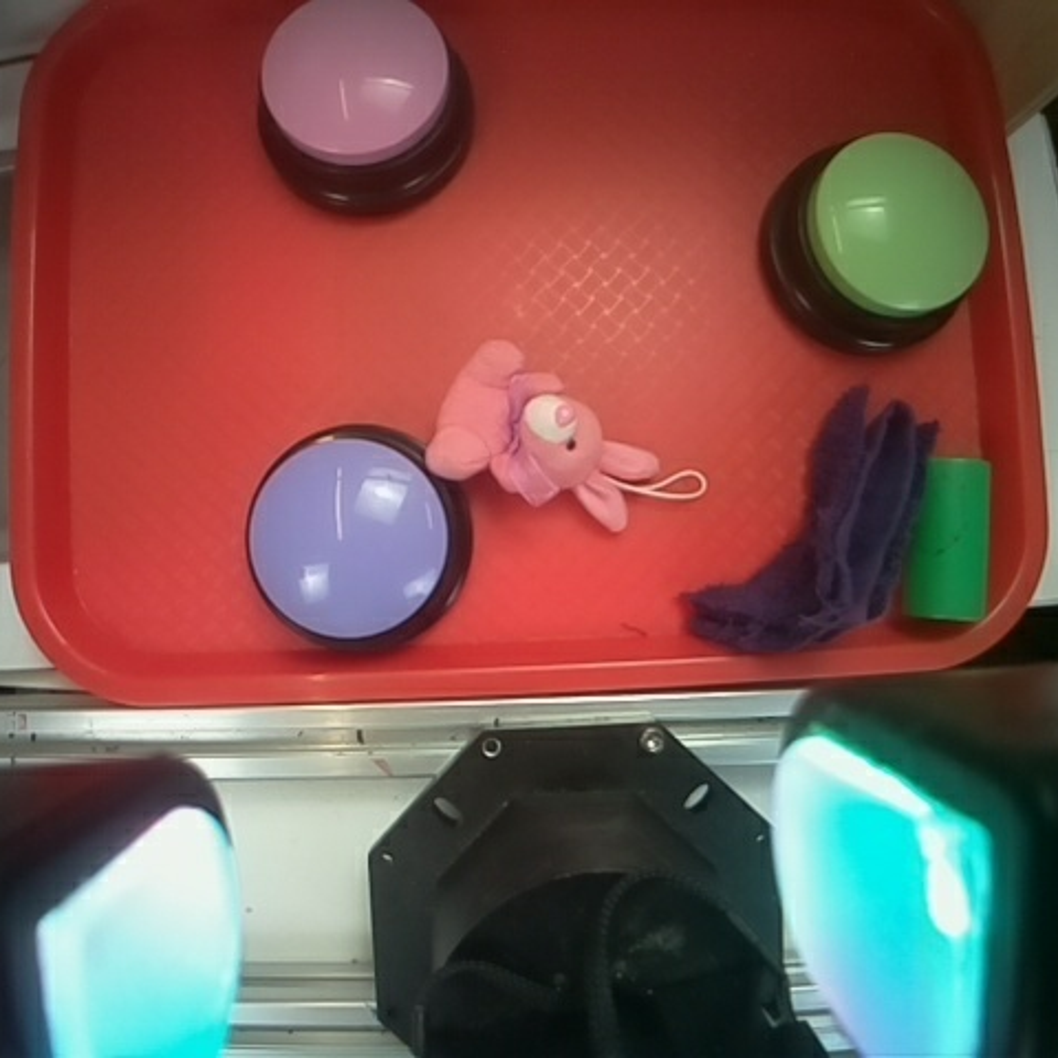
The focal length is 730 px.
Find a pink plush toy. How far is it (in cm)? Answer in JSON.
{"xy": [532, 441], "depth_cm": 25.8}
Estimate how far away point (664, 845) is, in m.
0.23
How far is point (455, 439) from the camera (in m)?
0.26
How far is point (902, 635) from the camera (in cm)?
28.4
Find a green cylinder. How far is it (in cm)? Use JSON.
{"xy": [946, 538], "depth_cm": 26.6}
